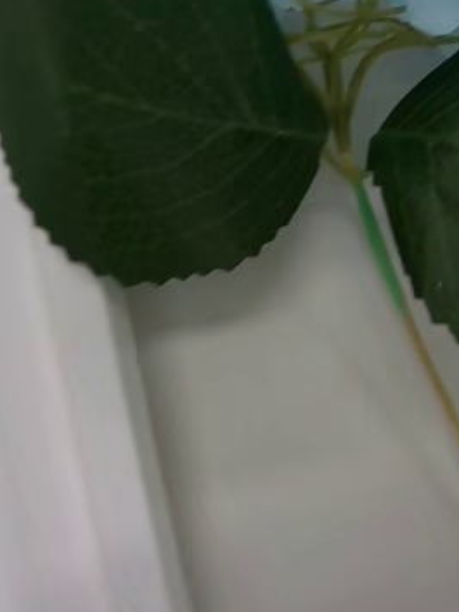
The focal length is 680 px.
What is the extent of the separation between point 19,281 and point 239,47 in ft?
0.317

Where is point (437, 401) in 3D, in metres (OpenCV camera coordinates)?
(0.072, 0.033, 0.234)

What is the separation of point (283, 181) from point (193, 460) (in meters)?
0.101

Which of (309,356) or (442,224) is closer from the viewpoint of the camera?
(442,224)

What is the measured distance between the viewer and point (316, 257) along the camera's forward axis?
0.737ft

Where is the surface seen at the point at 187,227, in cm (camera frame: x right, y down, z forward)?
(-0.9, -1.8, 15.5)

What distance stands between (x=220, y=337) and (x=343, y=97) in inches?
3.52

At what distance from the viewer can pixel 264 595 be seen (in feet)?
0.743

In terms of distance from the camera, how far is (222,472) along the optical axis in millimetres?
222

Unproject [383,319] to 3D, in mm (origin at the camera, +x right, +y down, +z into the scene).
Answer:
(52, 4, 230)

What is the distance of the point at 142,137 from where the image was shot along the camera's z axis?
148mm

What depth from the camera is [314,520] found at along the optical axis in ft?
0.749

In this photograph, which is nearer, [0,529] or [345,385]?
[0,529]

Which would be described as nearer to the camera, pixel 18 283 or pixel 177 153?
pixel 177 153

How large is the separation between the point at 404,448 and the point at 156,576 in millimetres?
97

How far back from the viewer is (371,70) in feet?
0.733

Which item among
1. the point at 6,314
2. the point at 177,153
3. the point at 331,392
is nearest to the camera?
the point at 177,153

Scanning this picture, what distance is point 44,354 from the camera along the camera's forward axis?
204 mm

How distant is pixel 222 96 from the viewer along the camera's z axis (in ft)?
0.496

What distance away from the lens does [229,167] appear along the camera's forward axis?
0.155 m

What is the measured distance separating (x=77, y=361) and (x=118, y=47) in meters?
0.076

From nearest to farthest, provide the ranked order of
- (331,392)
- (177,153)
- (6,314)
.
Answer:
(177,153) → (6,314) → (331,392)

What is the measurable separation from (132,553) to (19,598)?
0.163 feet
